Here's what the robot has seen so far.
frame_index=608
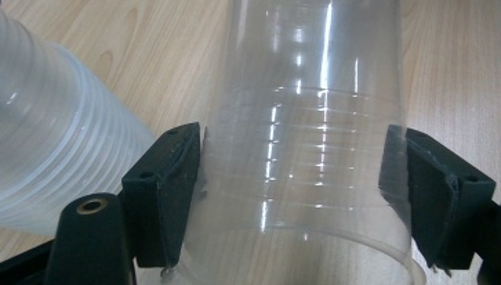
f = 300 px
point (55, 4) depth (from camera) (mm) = 287
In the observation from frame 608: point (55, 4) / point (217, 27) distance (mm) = 166
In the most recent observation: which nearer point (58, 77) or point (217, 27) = point (58, 77)
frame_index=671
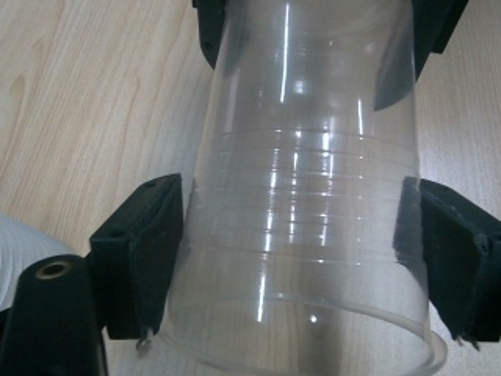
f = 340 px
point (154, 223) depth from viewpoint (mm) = 78
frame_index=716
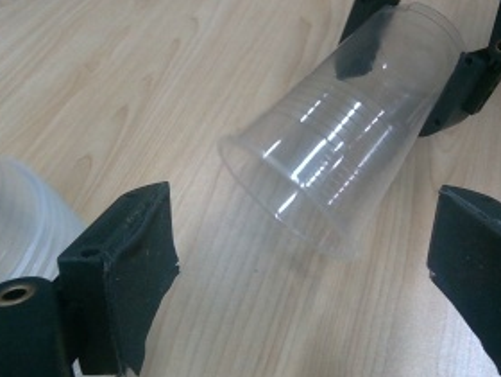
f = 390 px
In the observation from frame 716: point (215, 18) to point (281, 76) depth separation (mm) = 61
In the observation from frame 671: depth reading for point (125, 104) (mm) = 226
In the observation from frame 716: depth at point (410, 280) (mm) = 184
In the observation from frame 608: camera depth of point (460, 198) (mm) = 63
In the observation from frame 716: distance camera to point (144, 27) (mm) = 360
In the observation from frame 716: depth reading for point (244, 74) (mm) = 297
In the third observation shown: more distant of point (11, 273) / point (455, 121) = point (455, 121)
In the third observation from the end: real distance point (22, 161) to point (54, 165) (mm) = 9
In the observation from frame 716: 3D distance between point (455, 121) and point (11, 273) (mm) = 174
